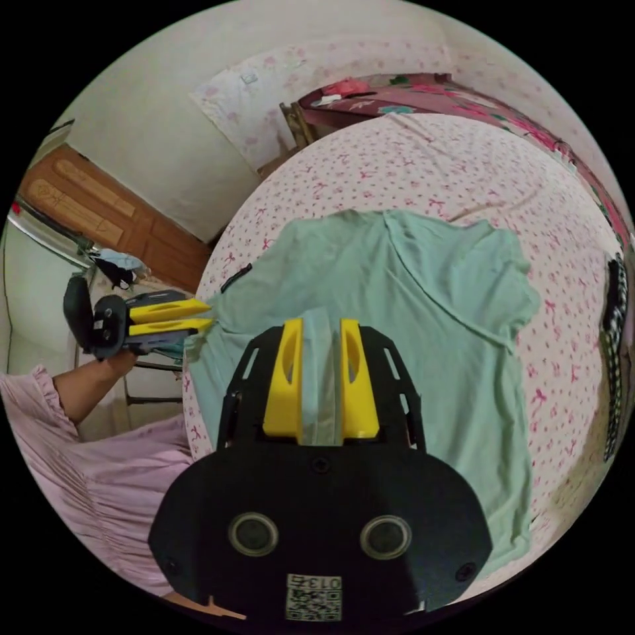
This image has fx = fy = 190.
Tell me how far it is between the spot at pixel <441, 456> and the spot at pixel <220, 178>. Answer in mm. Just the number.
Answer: 1945
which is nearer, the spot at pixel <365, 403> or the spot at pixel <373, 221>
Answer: spot at pixel <365, 403>
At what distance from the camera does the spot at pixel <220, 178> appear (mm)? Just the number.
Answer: 1171
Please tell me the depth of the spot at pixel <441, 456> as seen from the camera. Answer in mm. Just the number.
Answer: 135
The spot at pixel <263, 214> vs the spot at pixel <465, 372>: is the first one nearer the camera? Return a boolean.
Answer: false
